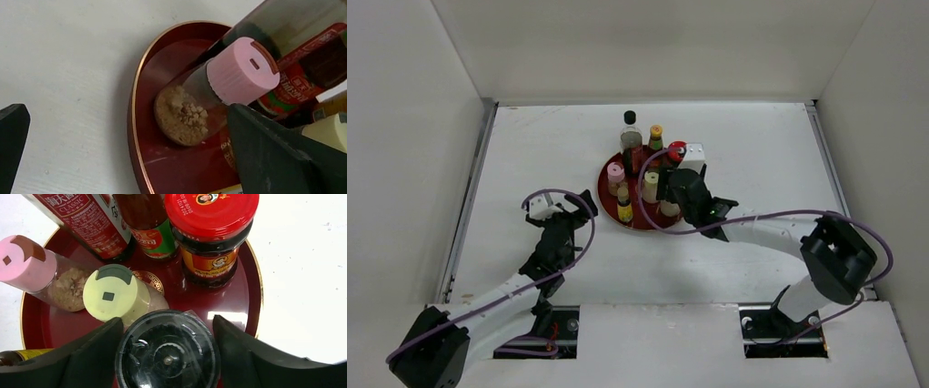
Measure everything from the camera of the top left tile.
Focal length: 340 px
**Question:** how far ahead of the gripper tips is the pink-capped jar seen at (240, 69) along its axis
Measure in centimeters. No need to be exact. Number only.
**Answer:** 8

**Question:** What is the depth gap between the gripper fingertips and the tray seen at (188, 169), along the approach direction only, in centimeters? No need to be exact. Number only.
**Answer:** 5

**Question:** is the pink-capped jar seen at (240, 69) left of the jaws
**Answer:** no

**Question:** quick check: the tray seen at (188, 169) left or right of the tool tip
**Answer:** right

